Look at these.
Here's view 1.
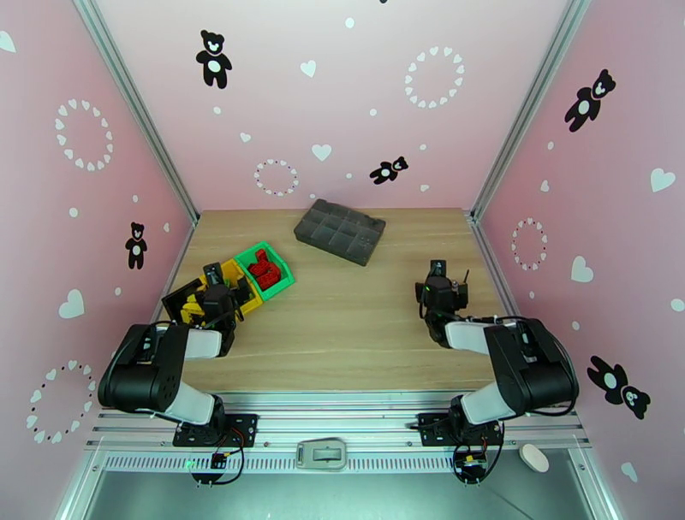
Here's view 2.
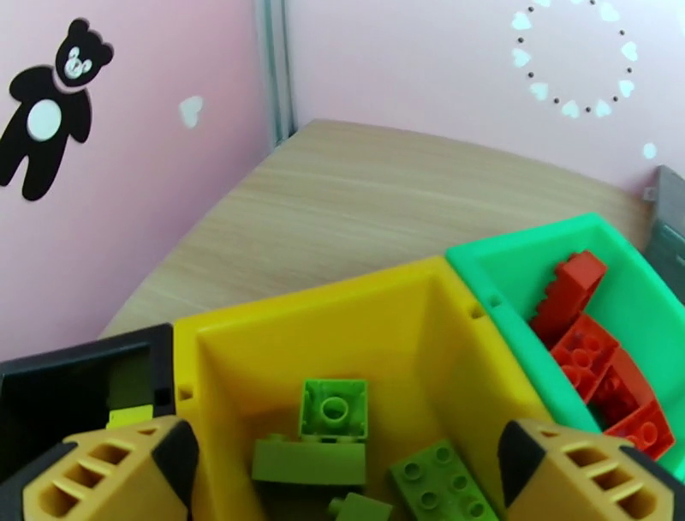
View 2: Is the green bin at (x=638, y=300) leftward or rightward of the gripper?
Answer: right
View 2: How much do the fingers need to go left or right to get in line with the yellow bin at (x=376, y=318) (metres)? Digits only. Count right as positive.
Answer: +0.01
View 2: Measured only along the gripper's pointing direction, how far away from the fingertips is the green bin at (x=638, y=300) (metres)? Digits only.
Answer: 0.07
